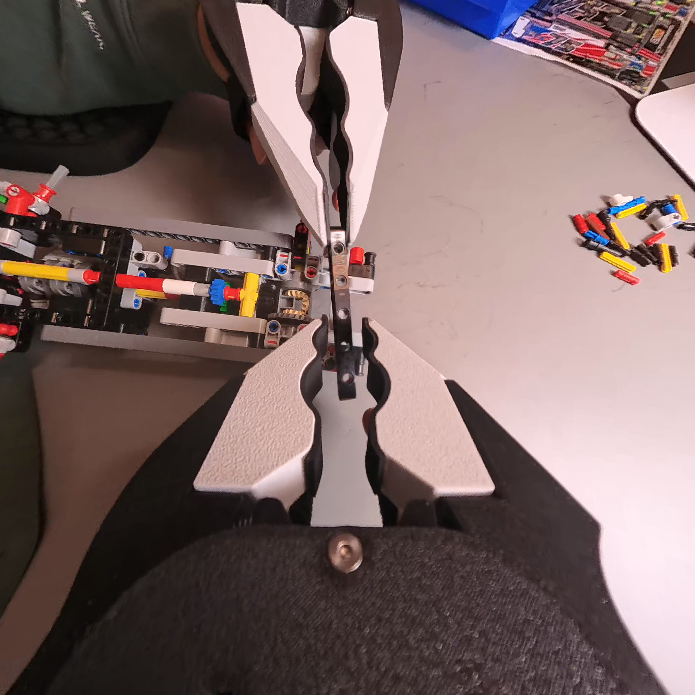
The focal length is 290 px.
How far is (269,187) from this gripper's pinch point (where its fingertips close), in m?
0.156

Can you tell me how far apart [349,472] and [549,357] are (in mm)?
149

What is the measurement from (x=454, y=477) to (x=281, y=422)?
45 millimetres

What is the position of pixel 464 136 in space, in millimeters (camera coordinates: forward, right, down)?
(254, 102, -184)

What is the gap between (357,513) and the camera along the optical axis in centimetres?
16.4

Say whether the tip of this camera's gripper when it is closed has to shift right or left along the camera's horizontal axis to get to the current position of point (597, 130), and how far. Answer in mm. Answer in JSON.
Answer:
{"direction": "right", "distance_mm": 219}

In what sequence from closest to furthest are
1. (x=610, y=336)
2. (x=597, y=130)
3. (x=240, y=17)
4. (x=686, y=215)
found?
(x=240, y=17), (x=610, y=336), (x=686, y=215), (x=597, y=130)

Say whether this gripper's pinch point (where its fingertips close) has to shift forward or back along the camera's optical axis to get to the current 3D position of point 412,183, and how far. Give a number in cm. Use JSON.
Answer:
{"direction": "forward", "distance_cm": 8.5}

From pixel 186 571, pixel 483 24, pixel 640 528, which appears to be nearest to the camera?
pixel 186 571

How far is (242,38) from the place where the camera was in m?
0.123

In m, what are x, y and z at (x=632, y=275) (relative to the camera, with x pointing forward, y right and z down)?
(0.211, 0.206, -0.052)

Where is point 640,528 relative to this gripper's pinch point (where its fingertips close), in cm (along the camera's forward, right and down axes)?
(0.8, 16.2, 11.4)

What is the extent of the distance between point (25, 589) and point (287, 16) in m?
0.316

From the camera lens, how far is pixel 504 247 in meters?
0.219

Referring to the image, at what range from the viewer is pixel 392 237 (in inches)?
8.73

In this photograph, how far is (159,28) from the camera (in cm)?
18.4

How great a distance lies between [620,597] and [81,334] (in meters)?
0.310

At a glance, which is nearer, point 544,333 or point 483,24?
point 544,333

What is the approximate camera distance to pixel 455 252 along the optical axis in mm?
218

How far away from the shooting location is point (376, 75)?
138mm

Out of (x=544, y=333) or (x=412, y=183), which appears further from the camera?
(x=412, y=183)

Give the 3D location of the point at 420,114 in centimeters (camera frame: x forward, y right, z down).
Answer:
(26.2, 6.6, -20.9)

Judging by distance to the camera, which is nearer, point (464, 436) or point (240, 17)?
point (464, 436)

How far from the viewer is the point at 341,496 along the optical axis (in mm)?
166

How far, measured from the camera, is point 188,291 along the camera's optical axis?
15.4 cm

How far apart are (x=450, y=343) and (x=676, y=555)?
162 mm

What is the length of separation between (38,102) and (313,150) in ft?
0.822
